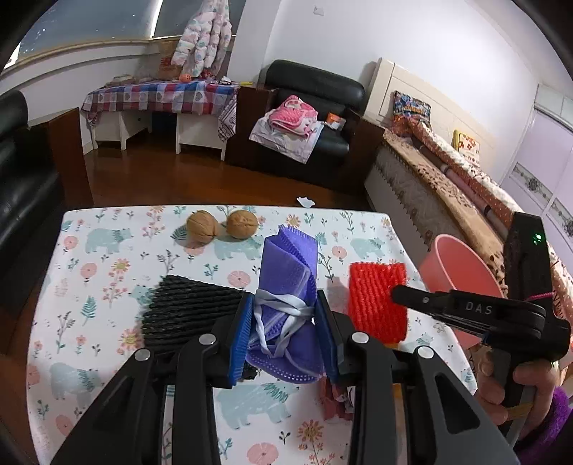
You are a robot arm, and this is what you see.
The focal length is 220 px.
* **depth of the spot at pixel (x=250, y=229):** 24.8 centimeters.
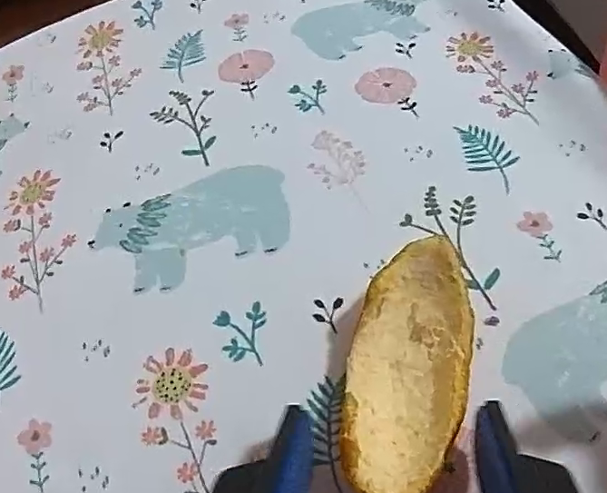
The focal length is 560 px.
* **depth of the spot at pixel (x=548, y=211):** 16.6 centimeters.
